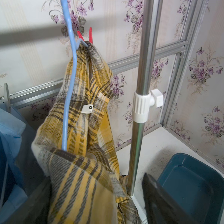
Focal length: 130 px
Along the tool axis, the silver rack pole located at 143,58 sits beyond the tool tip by 0.12 m.
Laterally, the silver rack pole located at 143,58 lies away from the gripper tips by 0.06 m to the right.
